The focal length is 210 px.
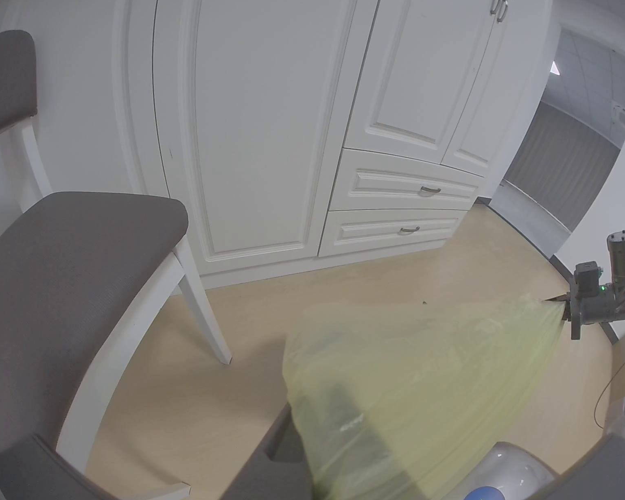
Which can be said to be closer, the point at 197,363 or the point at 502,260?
the point at 197,363

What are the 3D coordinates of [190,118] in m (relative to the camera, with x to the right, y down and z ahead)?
(-0.228, -0.250, 0.333)

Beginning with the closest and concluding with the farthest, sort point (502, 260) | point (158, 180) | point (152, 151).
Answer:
point (152, 151) < point (158, 180) < point (502, 260)

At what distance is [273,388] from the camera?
45.0cm

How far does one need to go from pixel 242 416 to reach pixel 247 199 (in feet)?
1.692

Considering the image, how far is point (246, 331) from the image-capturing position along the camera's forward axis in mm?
562

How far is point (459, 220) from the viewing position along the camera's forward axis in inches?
36.66

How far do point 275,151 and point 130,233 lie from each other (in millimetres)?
354

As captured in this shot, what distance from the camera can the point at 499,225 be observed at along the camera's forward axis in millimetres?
1616

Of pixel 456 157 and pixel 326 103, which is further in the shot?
pixel 456 157

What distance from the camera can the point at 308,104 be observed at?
396 millimetres

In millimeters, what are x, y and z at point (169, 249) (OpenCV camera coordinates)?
(-145, -3, 191)

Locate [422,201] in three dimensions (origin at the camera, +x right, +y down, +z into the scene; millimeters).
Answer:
(410, -190, 726)

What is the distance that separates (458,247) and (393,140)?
36.91 inches

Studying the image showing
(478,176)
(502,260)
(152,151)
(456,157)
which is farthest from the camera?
(502,260)

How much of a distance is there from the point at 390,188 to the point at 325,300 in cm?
41.8

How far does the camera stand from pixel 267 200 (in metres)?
0.518

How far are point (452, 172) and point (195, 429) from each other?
1112 mm

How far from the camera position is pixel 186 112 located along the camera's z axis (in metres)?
0.323

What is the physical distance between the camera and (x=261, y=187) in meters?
0.489

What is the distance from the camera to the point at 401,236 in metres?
0.831

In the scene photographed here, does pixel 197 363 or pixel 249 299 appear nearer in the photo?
pixel 197 363
